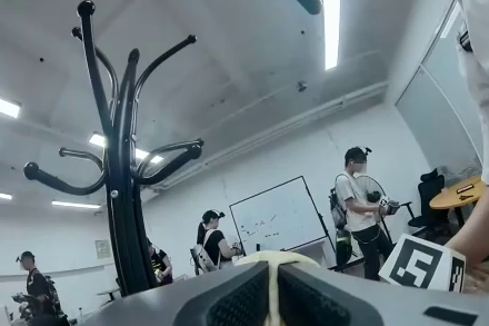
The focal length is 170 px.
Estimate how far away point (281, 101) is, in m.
3.261
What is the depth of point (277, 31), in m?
2.110
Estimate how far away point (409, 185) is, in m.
2.533
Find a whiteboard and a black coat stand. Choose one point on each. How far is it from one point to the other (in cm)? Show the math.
Whiteboard: at (278, 219), depth ≈ 232.2 cm
Black coat stand: at (122, 177), depth ≈ 20.9 cm
Difference across the image ≈ 65.8 cm
Depth difference = 232.2 - 20.9 = 211.3 cm
Total distance = sqrt(difference across the image^2 + depth difference^2) = sqrt(65.8^2 + 211.3^2) = 221.3 cm
